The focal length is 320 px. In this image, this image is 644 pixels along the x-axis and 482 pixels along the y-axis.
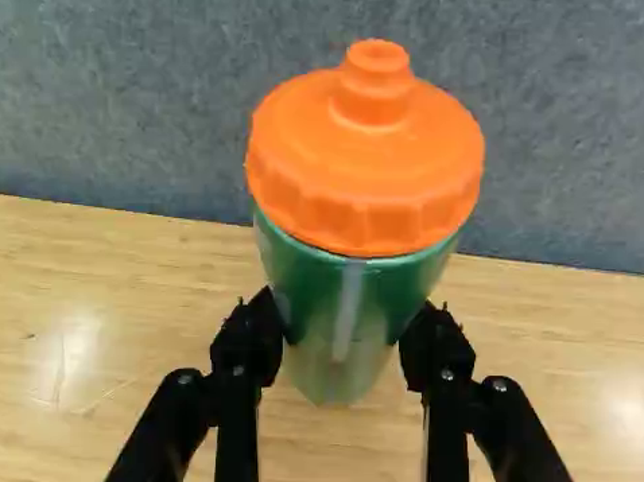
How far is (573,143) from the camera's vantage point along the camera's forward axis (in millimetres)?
228

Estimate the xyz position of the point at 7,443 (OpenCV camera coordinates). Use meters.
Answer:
(-0.204, 0.132, 0.214)

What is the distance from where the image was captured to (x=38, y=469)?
206 millimetres

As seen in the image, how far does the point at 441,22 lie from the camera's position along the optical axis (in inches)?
7.06

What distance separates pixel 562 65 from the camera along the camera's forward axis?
0.613 feet

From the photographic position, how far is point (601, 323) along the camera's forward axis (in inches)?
10.67

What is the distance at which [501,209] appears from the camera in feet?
0.959

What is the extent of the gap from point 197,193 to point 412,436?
0.924 ft

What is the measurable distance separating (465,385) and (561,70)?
20.0cm

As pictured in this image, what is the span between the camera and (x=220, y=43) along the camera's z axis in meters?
0.207

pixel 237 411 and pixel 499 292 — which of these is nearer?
pixel 237 411

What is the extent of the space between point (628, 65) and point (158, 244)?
376 mm

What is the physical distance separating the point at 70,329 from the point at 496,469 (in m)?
0.295

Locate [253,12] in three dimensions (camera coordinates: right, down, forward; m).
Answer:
(-0.040, -0.135, 0.190)

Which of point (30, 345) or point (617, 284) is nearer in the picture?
point (30, 345)

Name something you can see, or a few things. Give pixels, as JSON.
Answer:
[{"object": "green bottle", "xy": [363, 284]}]

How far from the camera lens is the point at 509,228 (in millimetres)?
311

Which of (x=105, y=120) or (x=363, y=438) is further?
(x=105, y=120)
